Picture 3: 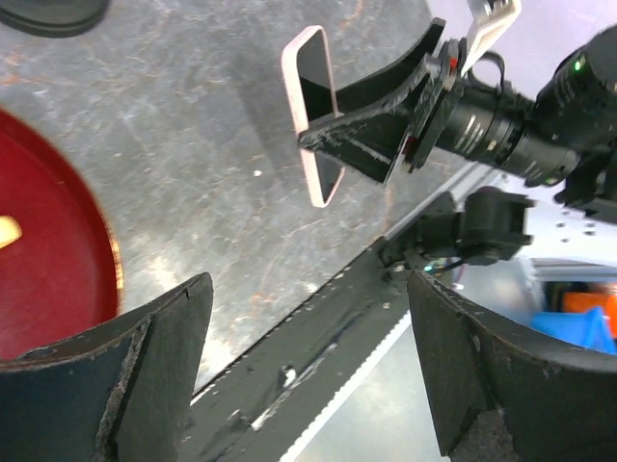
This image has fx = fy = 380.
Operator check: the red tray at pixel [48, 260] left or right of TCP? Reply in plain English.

That's left.

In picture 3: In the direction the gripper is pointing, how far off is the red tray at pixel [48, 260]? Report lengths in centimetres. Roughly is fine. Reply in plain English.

8 centimetres along the approach axis.

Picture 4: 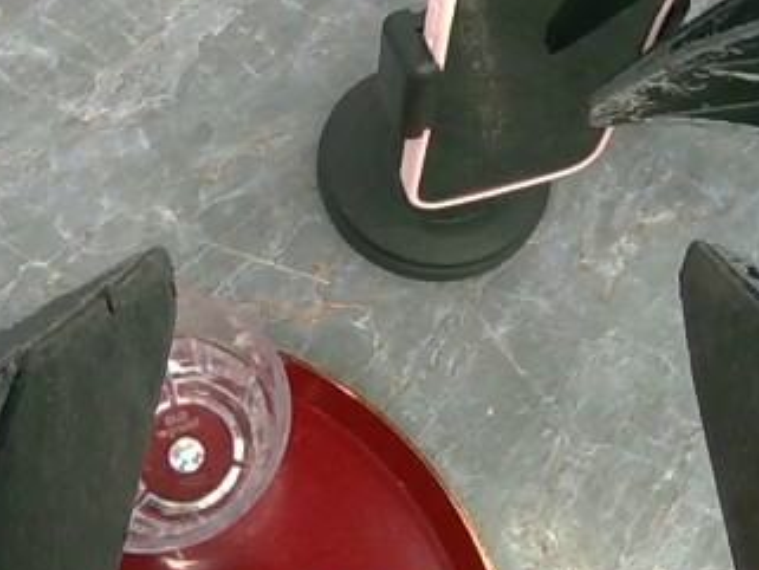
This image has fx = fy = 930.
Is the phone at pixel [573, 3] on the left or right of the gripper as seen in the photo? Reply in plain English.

Right, that's it.

